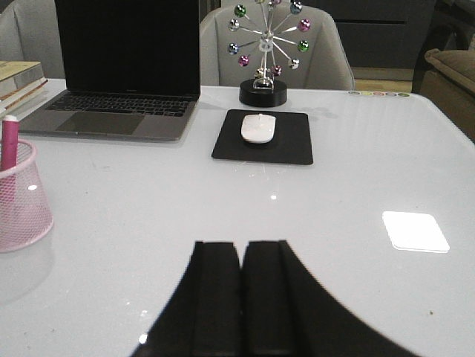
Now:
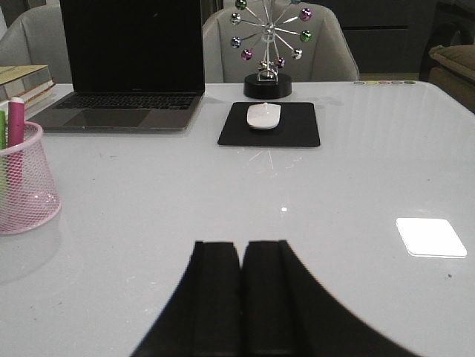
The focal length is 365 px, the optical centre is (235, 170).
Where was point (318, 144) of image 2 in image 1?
[311, 161]
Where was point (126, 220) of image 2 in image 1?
[119, 240]
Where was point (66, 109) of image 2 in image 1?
[59, 111]
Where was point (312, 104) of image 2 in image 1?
[306, 115]
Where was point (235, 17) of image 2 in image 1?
[233, 23]
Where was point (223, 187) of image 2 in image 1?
[216, 207]
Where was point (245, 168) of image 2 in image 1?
[238, 186]
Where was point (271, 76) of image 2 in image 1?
[267, 84]
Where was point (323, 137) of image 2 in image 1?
[316, 154]
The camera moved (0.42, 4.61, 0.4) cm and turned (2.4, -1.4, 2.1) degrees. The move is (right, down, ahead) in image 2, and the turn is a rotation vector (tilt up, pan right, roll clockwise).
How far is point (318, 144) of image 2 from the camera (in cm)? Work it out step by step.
In image 1: (311, 161)
Lens distortion: small
Without the rotation = (311, 161) rotated by (-2.4, 1.4, -2.1) degrees = (320, 173)
Shift in y = 173 - 144 = 29 px
Pixels from centre = 173 - 170 = 3 px
Depth = (focal length * move down - pixels from centre * move ahead) / shift = (365 * 4.61 - 3 * 0.4) / 29 = (1682.65 - 1.2) / 29 = 1681.45 / 29 = 58.0 cm
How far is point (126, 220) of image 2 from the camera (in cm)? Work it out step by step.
In image 1: (119, 240)
Lens distortion: small
Without the rotation = (119, 240) rotated by (-2.4, 1.4, -2.1) degrees = (131, 259)
Shift in y = 259 - 220 = 39 px
Pixels from centre = 259 - 170 = 89 px
Depth = (focal length * move down - pixels from centre * move ahead) / shift = (365 * 4.61 - 89 * 0.4) / 39 = (1682.65 - 35.6) / 39 = 1647.05 / 39 = 42.2 cm
